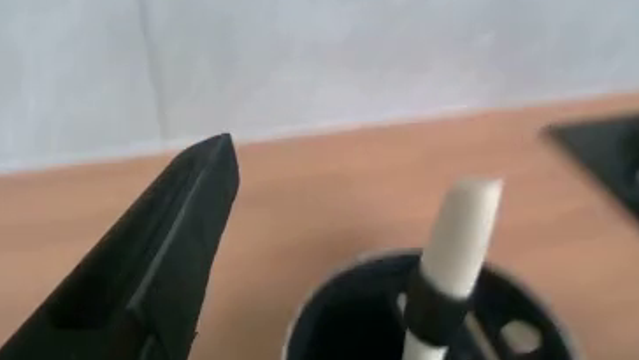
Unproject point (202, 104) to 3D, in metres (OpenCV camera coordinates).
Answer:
(-0.146, -0.098, 0.765)

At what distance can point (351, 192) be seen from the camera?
2.289 feet

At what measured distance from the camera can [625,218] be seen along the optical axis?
68.5cm

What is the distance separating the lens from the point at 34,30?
0.66 m

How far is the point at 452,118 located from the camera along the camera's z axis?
34.51 inches

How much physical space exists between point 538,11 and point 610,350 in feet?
1.72

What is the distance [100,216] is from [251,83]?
24.8 cm

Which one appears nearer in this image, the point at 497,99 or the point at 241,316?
the point at 241,316

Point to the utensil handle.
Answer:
(453,250)

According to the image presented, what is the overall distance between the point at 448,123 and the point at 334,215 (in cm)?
29.8

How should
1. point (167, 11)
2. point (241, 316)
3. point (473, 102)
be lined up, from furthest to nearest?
point (473, 102) → point (167, 11) → point (241, 316)

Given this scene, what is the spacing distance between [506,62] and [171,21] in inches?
19.49

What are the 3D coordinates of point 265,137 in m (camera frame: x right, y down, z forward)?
(-0.068, -0.057, 0.787)

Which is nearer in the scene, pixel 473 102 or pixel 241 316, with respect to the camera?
pixel 241 316

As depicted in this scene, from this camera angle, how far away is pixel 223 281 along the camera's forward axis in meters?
0.57

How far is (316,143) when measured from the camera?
0.78m

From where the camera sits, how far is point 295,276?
1.902ft

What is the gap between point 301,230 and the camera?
0.64 meters
